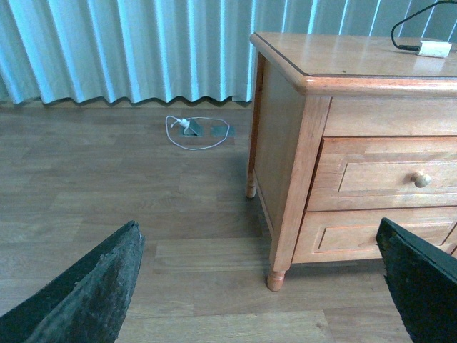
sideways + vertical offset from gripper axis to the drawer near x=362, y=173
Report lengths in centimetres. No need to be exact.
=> right 22 centimetres, down 17 centimetres
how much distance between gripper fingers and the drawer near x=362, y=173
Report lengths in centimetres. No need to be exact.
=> 44 centimetres
